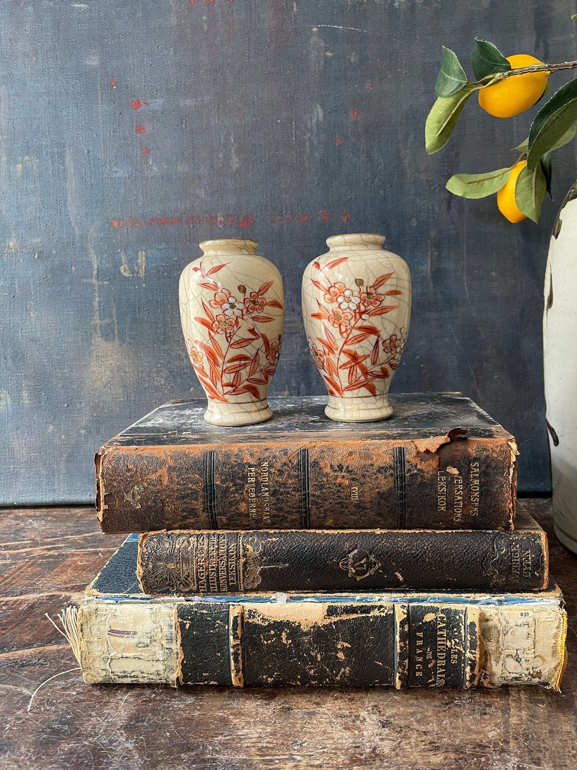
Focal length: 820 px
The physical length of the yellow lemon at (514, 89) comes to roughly 5.0 centimetres.
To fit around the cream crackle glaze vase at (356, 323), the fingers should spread 6.8 centimetres.
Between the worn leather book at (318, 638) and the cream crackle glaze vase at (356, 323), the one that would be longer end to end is the worn leather book.
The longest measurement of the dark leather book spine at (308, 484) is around 24.6 centimetres.
